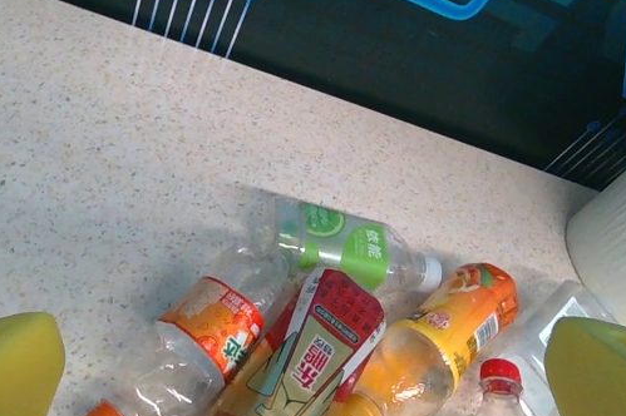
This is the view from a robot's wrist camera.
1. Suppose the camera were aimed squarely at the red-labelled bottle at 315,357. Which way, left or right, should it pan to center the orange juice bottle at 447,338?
Right
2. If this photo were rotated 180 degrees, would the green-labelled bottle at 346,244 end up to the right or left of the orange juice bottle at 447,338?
Right
